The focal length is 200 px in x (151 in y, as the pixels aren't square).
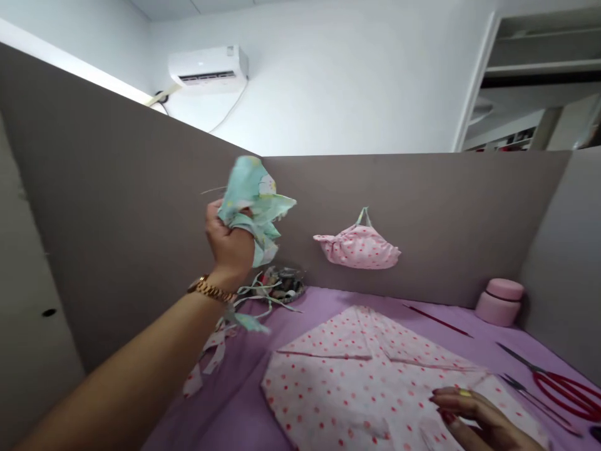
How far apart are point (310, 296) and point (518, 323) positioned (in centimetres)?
59.7

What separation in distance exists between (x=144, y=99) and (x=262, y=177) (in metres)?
2.849

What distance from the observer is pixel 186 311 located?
191 mm

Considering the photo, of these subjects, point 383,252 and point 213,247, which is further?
point 383,252

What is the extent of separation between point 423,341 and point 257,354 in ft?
1.316

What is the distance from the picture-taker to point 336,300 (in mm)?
639

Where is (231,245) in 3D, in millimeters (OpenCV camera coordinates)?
(-81, 31, 225)

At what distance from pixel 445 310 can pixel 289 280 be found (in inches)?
20.39

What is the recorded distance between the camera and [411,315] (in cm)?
59.3

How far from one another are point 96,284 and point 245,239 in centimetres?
70.7

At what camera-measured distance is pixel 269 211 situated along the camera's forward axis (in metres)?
0.247

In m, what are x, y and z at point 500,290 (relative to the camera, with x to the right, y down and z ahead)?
(0.571, 0.245, 0.575)

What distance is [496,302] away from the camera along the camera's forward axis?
57.9 cm

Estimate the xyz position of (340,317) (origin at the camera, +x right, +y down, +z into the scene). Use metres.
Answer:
(0.111, 0.348, 0.557)

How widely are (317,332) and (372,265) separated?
0.271 metres

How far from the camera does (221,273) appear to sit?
22.0 cm

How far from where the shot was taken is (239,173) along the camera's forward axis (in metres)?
0.190

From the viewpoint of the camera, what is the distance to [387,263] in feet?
1.833

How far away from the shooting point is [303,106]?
78.69 inches
